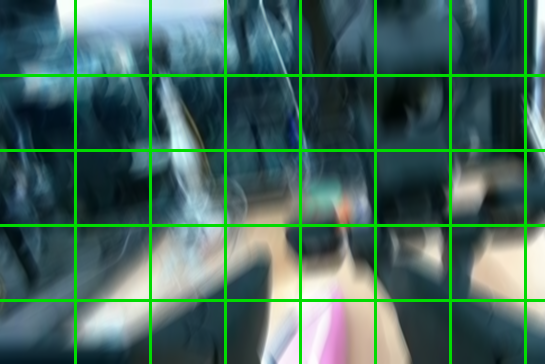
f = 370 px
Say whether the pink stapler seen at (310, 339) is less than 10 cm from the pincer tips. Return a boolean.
False

